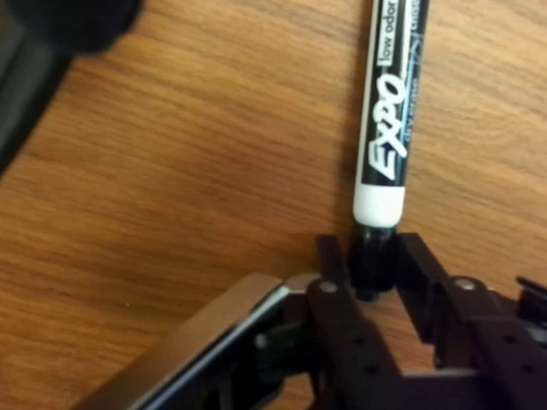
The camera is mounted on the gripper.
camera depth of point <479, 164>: 0.177 metres
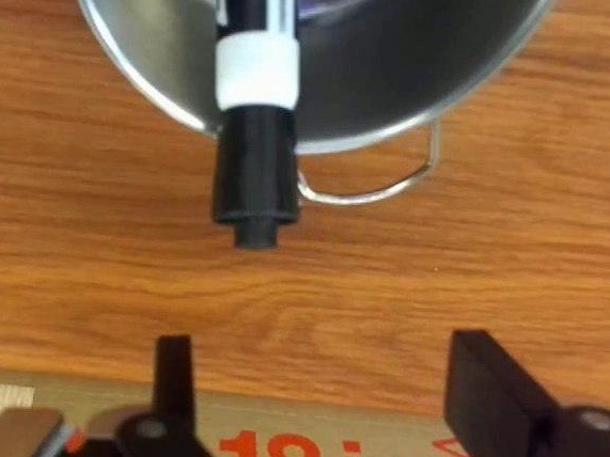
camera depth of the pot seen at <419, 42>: 0.188 metres
